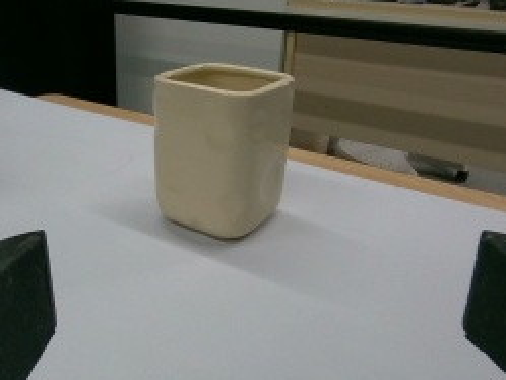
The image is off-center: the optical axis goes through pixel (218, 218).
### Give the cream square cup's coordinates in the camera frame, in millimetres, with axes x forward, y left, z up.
[267, -1, 70]

